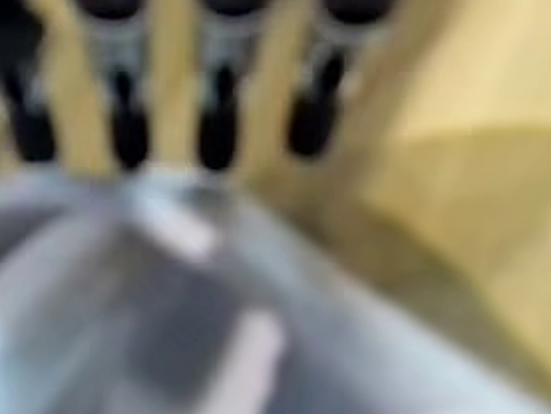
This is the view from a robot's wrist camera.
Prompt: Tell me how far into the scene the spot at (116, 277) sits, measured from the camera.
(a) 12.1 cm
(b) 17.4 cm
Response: (b)

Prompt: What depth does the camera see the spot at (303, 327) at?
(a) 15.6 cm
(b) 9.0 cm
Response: (a)

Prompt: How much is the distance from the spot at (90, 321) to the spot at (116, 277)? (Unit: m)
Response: 0.014 m

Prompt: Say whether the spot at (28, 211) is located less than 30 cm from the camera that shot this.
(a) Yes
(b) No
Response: (a)

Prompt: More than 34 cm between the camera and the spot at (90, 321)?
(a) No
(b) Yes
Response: (a)

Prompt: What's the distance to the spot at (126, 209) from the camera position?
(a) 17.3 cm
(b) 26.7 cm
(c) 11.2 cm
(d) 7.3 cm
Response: (a)

